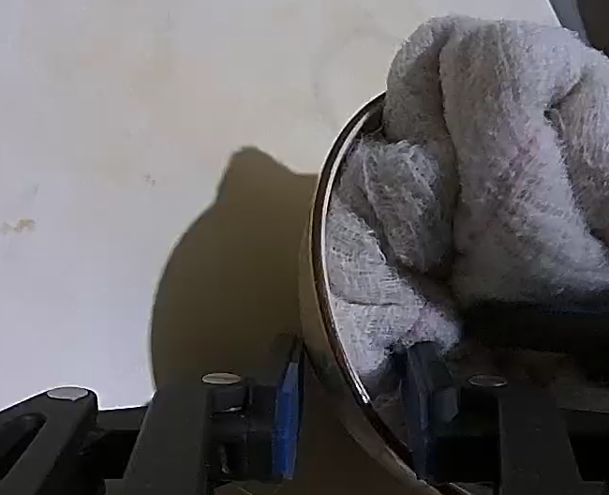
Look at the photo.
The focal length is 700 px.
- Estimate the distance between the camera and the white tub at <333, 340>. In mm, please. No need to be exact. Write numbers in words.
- One hundred thirty-four millimetres
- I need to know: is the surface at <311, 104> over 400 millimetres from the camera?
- No
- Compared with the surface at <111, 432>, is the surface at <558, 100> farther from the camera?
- Yes
